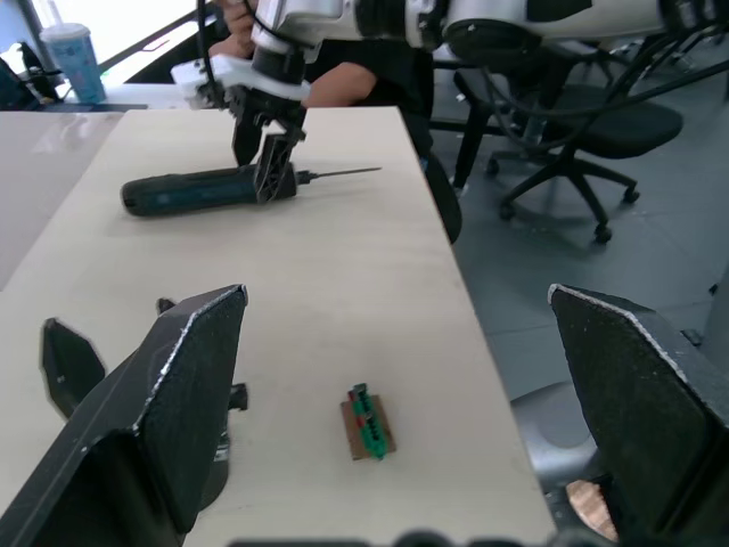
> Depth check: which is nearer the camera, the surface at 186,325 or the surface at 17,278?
the surface at 186,325
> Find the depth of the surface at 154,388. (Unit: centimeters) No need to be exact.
~6 cm
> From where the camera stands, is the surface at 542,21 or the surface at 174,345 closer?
the surface at 174,345
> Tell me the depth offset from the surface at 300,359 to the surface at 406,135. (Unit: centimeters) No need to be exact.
~25 cm
